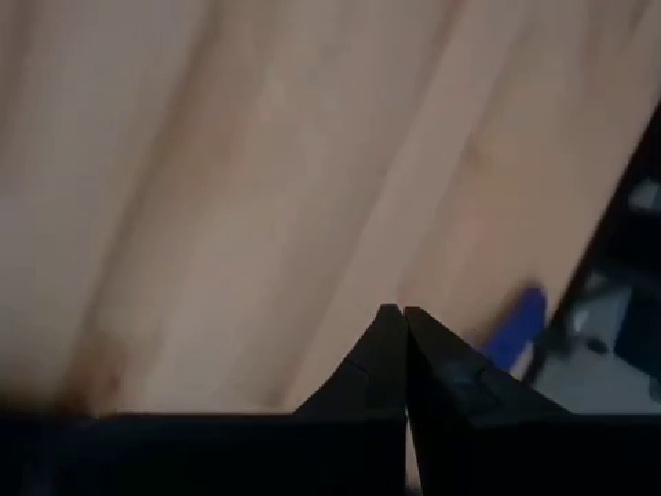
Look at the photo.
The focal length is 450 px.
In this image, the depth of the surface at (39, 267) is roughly 10.3 inches.
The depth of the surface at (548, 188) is 13.5 inches.
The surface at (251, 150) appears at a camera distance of 10.8 inches.
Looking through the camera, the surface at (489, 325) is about 14.2 inches away.
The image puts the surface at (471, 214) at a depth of 13.0 inches.
